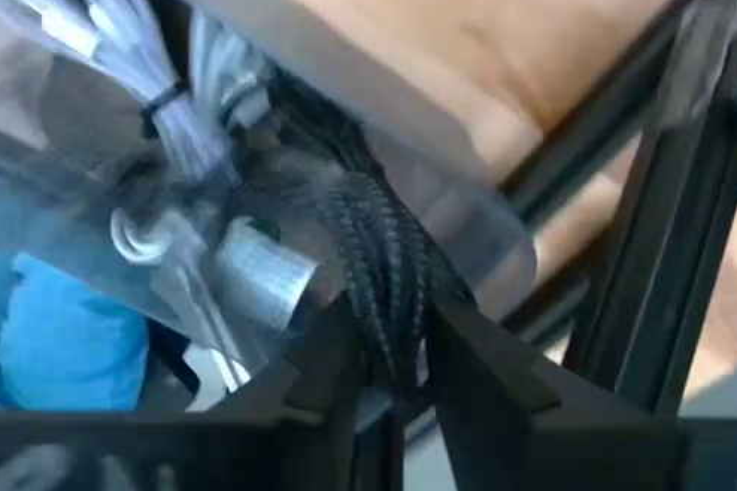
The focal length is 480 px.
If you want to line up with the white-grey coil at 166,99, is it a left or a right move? left
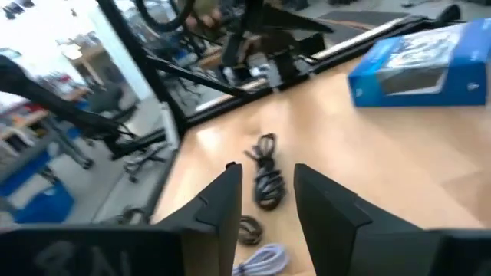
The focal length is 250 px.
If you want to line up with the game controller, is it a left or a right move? right
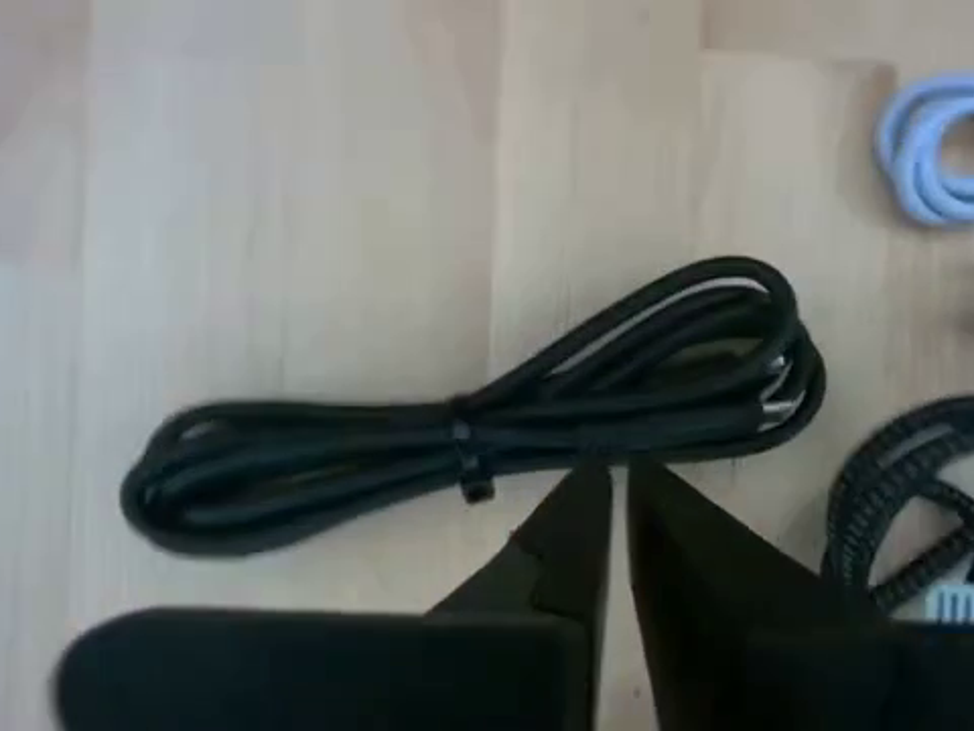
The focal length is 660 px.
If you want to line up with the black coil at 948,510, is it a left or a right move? right
